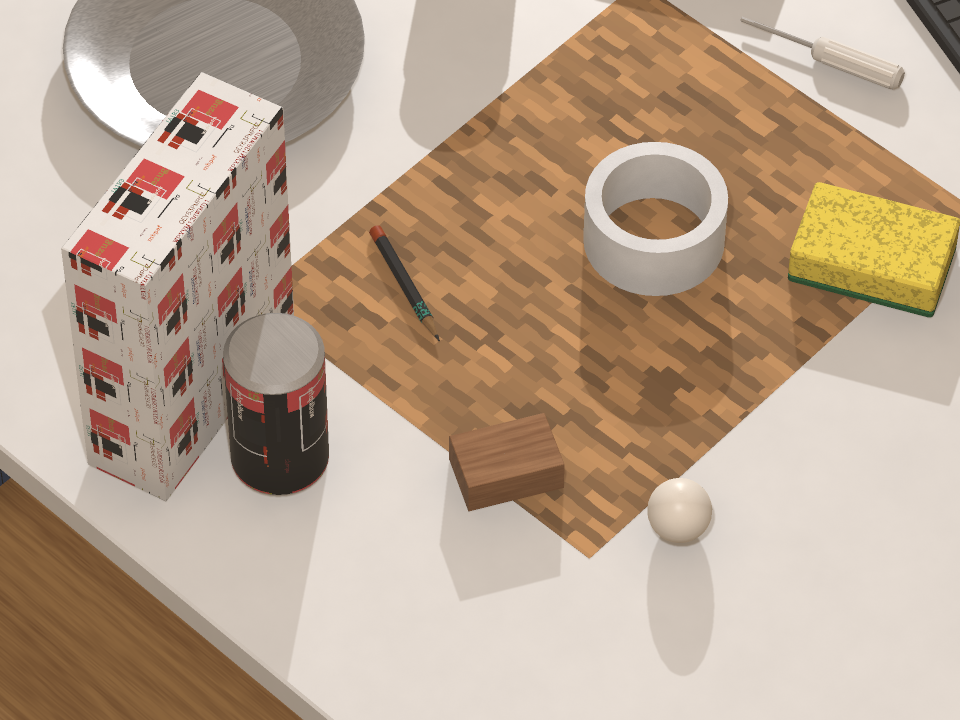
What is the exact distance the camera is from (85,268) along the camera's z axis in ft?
8.389

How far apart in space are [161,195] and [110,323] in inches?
3.46

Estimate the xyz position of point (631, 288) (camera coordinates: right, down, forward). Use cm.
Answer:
(10.5, -4.9, 282.8)

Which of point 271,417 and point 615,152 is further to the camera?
point 615,152

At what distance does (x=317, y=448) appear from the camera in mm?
2702

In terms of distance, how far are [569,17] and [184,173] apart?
48.7 centimetres

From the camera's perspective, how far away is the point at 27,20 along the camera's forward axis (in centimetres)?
298.0

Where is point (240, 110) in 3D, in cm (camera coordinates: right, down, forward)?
(-15.4, -16.0, 262.2)

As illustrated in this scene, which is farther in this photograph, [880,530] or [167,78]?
[167,78]

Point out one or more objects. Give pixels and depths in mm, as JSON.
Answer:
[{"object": "plate", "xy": [219, 40], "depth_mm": 2964}, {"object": "screwdriver", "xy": [846, 58], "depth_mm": 2939}]

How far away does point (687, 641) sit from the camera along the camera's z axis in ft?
8.724

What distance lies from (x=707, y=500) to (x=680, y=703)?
5.57 inches

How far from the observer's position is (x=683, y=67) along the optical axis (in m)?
2.956

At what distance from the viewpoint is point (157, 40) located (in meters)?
2.964

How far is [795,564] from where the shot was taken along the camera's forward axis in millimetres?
2696

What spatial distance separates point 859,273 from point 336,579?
16.77 inches

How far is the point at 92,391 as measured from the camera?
8.745 ft
